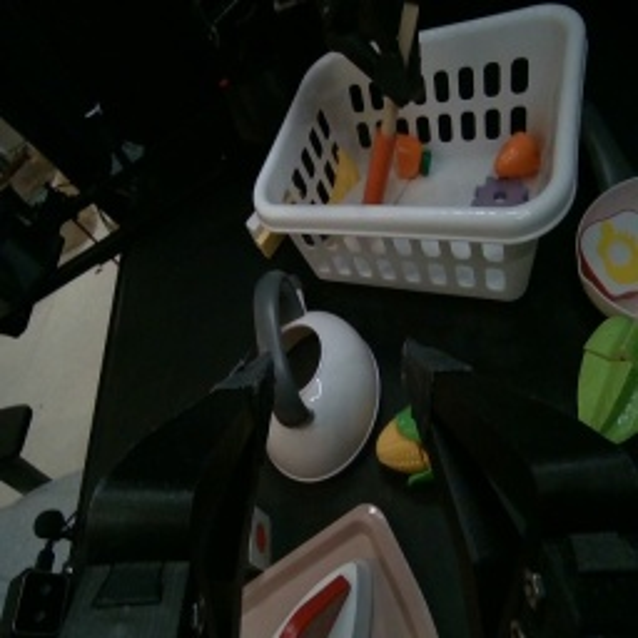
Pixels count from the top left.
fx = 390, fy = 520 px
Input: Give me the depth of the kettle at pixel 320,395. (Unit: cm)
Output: 32.5
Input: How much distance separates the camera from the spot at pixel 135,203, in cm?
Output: 72.7
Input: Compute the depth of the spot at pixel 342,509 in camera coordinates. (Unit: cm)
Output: 33.1
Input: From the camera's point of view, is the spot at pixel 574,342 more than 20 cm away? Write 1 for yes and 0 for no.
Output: 1
